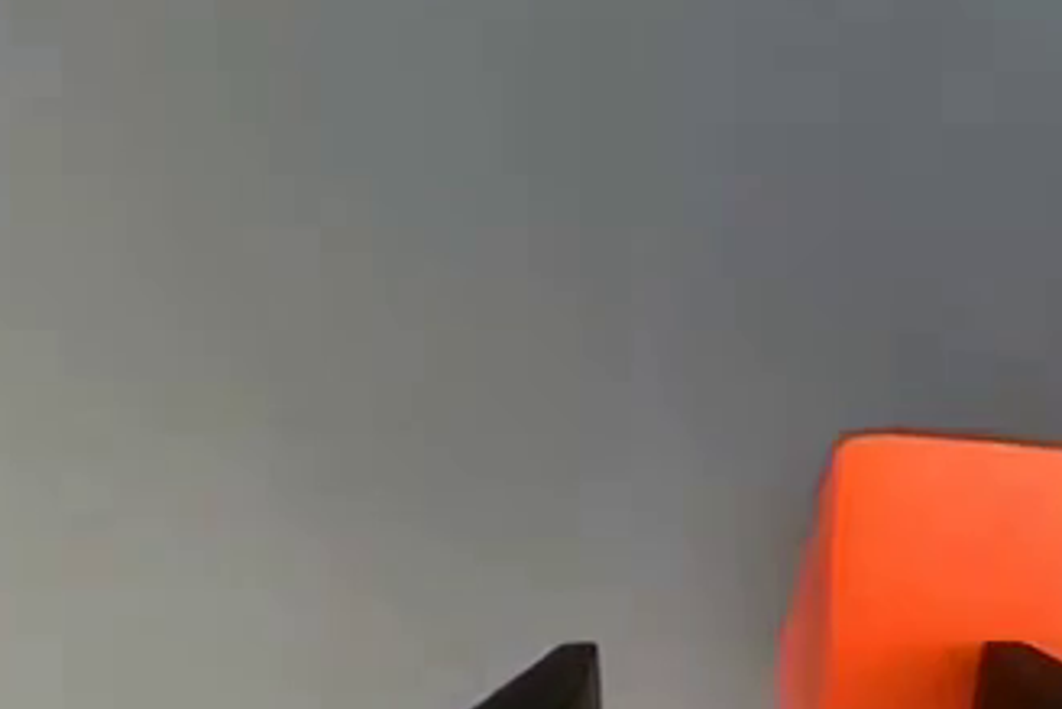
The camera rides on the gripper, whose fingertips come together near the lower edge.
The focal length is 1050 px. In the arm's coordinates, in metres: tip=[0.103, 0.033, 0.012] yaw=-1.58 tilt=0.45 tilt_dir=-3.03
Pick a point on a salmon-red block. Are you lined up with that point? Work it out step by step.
Salmon-red block: at (937, 694)
Where the gripper would land: (783, 645)
Gap right in the picture ~ 0.015 m
Gap up in the picture ~ 0.000 m
Picture right, in the arm's axes = (cos(yaw), sin(yaw)) = (cos(-1.58), sin(-1.58)) = (-0.009, -1.000)
Picture up, in the arm's axes = (-sin(yaw), cos(yaw)) = (1.000, -0.009)
Move = gap right * picture right + gap up * picture up = 0.015 * (-0.009, -1.000) + 0.000 * (1.000, -0.009) = (0.000, -0.015) m
New position = tip + move = (0.103, 0.033) + (0.000, -0.015) = (0.103, 0.018) m
Distance to move = sqrt(0.000**2 + (-0.015)**2) = 0.015 m
Lined up (within 0.02 m)? 0.015 < 0.02, so yes
